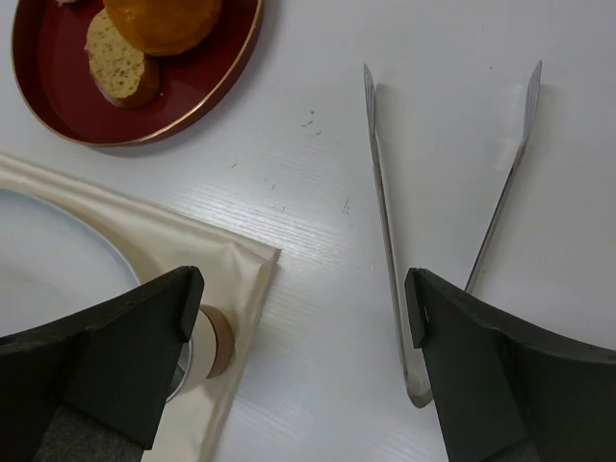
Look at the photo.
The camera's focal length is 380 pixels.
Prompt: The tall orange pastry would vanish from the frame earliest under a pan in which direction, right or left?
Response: Right.

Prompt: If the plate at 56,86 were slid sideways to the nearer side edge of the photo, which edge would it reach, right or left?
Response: Left.

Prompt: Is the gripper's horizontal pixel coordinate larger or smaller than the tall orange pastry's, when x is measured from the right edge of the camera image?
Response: Smaller.

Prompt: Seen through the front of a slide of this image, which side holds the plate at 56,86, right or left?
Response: Left.

